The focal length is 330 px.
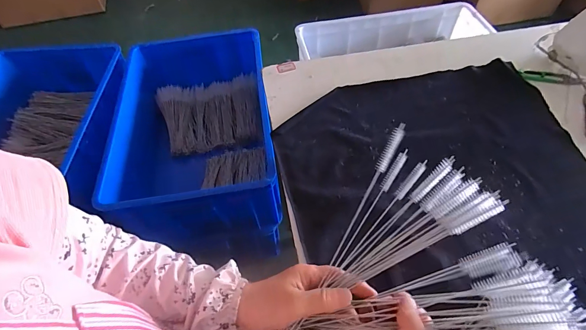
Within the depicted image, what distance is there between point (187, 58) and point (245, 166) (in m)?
0.430

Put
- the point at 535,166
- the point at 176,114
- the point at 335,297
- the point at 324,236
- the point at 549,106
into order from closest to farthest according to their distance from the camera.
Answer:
1. the point at 335,297
2. the point at 324,236
3. the point at 535,166
4. the point at 549,106
5. the point at 176,114

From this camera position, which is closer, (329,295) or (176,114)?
(329,295)

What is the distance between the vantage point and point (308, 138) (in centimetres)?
56.2

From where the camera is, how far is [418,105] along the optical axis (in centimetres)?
59.2

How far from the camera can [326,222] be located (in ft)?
1.539

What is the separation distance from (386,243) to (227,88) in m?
0.961

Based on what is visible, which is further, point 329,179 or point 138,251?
point 329,179

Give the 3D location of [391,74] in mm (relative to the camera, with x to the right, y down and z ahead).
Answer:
(188, -173, 632)

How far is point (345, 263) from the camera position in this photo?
0.347m

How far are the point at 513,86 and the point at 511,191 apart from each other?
221 mm

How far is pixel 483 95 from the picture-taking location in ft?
1.968

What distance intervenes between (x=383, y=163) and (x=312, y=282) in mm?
145

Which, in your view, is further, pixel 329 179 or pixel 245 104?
pixel 245 104

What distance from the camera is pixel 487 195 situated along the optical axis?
31.9 centimetres

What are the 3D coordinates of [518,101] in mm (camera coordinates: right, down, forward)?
(396, -112, 586)

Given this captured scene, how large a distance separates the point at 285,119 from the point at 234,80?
0.657 meters

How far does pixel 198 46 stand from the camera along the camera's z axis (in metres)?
1.084

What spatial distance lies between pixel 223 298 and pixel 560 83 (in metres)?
0.688

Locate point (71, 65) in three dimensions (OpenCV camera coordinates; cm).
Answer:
(-73.3, -33.0, 108.7)

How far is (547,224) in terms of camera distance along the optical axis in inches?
18.35

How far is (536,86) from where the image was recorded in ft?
2.006

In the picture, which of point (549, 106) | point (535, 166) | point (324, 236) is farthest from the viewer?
point (549, 106)
